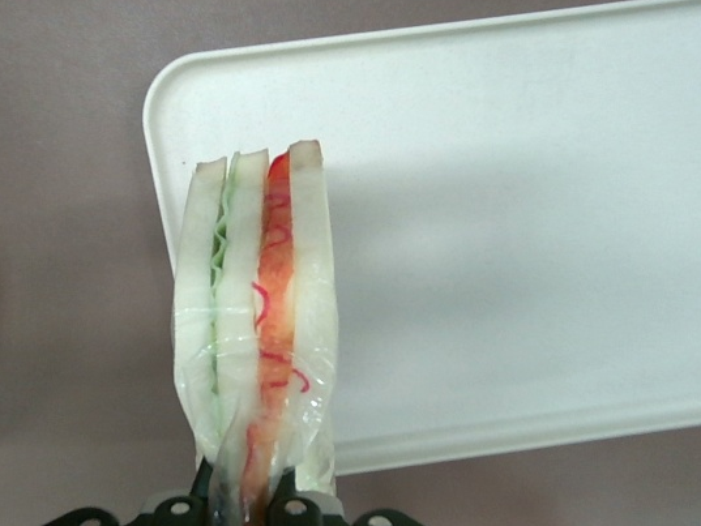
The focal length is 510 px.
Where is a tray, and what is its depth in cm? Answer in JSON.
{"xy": [514, 158], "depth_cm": 29.1}
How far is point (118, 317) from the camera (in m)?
0.310
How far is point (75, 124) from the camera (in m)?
0.271
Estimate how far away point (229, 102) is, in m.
0.270
